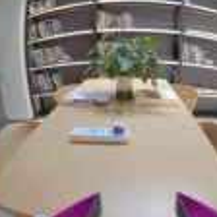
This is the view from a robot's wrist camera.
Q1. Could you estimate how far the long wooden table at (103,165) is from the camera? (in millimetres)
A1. 442 millimeters

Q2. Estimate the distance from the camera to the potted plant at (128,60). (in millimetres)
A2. 763 millimeters

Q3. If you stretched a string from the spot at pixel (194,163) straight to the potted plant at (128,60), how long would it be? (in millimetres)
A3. 535 millimeters

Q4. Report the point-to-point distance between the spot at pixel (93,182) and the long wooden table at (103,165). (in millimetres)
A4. 68 millimeters

